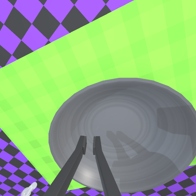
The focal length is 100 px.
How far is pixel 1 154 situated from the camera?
0.690ft

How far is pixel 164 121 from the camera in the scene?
149mm

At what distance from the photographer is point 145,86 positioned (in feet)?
0.373

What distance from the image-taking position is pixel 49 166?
22.0 centimetres

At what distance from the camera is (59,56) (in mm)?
133

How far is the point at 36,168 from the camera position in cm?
22.3

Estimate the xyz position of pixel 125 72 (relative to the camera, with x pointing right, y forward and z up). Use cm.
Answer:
(3.6, 14.0, 3.5)

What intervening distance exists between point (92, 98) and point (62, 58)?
0.214 feet

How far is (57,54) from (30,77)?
5.3cm

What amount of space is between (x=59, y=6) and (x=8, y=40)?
0.261 feet

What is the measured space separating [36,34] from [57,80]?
0.061 m

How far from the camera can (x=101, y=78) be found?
143 millimetres

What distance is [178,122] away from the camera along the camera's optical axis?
136 mm

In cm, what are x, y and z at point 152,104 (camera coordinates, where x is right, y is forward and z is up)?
(7.3, 14.2, -0.8)

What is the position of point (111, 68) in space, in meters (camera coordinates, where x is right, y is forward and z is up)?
(0.018, 0.138, 0.040)

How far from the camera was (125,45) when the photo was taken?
0.127 metres

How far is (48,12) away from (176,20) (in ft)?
0.478

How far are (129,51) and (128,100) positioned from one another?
0.065 metres
